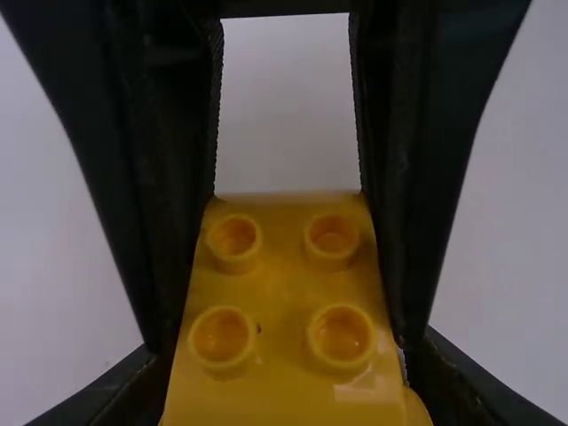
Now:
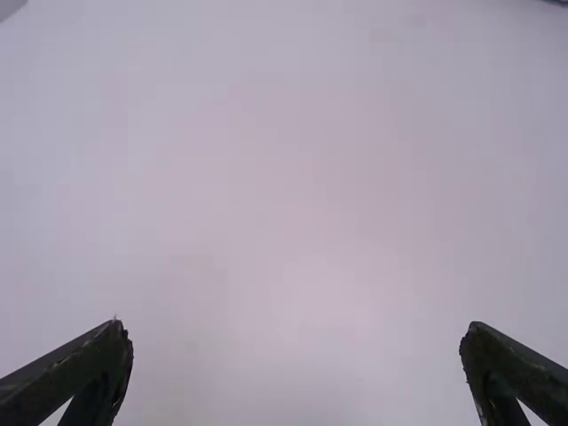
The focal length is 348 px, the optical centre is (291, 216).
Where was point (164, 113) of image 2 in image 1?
out of view
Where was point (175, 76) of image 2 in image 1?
out of view
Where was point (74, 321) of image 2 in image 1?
out of view
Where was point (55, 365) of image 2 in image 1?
on the gripper
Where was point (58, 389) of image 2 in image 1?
on the gripper
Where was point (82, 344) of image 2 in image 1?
on the gripper
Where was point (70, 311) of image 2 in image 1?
out of view
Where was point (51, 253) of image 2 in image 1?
out of view
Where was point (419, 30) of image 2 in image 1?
out of view
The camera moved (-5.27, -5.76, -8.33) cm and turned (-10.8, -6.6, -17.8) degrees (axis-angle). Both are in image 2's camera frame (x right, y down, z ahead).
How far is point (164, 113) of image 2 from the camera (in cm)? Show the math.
Same point in image 1: out of view, so can't triangulate
Depth by eye ≈ 26.8 cm
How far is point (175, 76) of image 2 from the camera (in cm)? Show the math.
Same point in image 1: out of view, so can't triangulate
Depth by eye ≈ 28.6 cm
